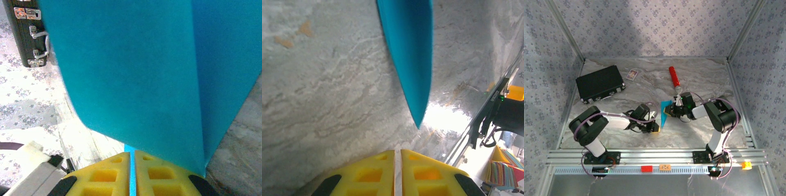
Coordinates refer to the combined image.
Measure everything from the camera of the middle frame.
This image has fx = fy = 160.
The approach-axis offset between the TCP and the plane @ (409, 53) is 0.02 m.
